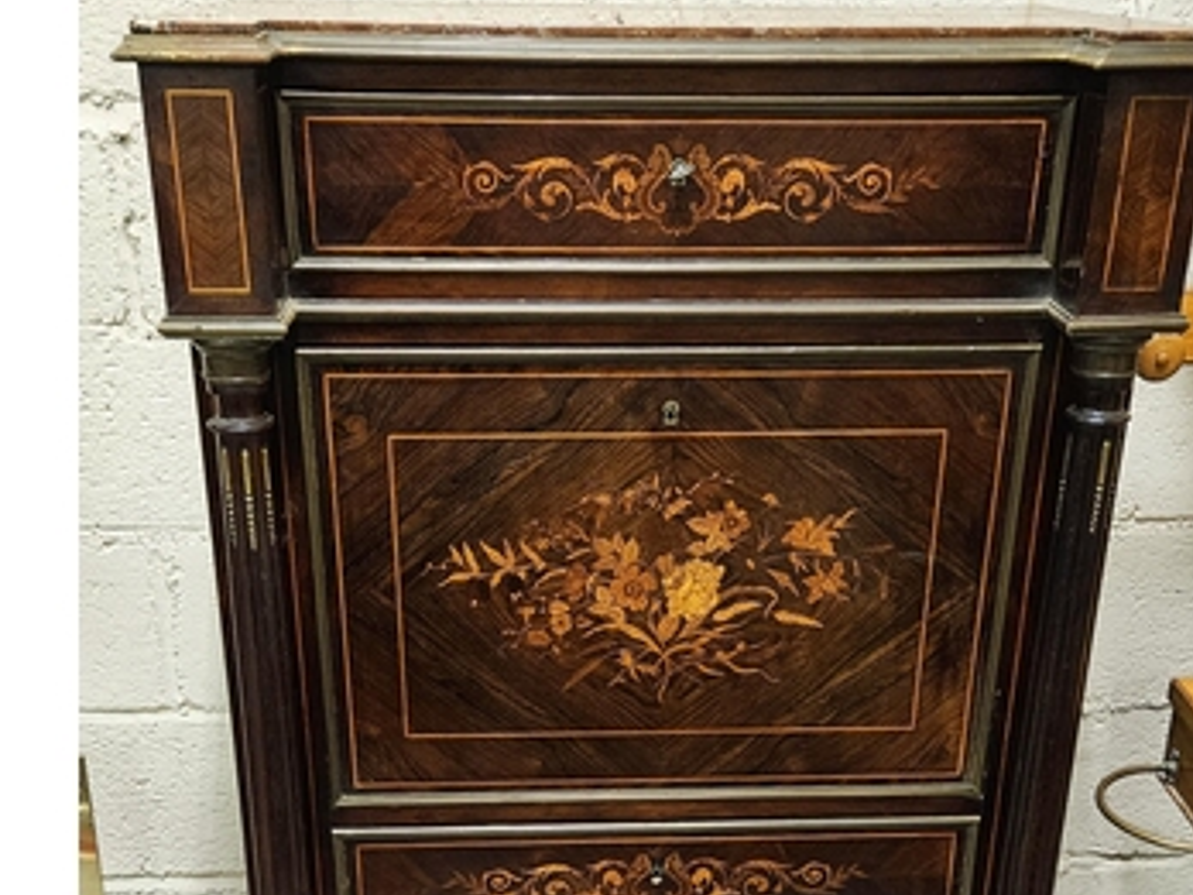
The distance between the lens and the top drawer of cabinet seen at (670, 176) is 6.6 feet.
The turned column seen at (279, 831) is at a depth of 7.2 feet.
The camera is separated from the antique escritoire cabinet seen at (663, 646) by 7.2 feet.
